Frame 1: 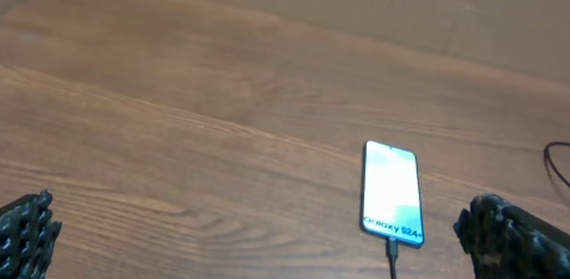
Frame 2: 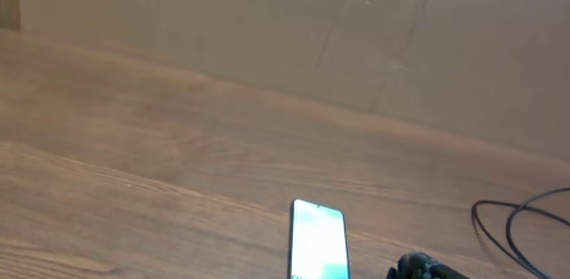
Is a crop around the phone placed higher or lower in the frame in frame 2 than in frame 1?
Lower
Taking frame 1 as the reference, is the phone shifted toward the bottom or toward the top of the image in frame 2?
Toward the bottom
